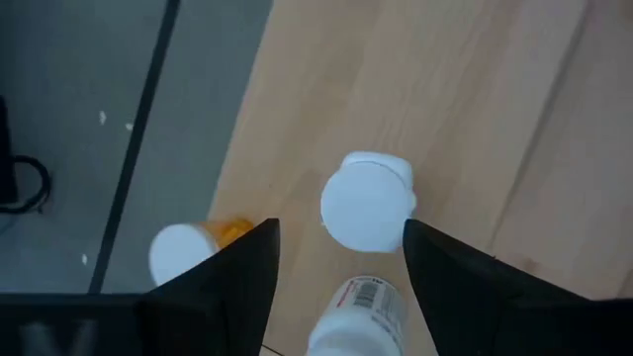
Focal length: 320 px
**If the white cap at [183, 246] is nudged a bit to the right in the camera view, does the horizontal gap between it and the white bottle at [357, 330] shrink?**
yes

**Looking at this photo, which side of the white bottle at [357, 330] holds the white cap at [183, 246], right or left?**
left

